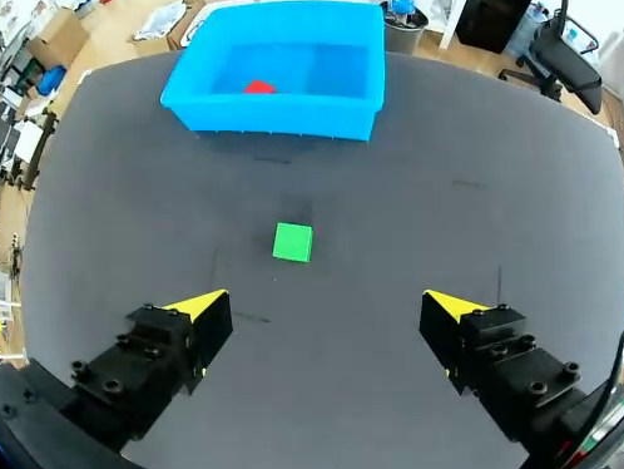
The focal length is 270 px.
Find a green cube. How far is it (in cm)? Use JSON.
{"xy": [293, 242], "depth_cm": 21.7}
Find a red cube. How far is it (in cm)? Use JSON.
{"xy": [260, 87], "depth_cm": 25.8}
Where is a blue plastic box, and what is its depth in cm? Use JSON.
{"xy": [278, 102], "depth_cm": 21.4}
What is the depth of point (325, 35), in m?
0.300
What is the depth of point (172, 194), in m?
0.259
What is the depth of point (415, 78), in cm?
30.2
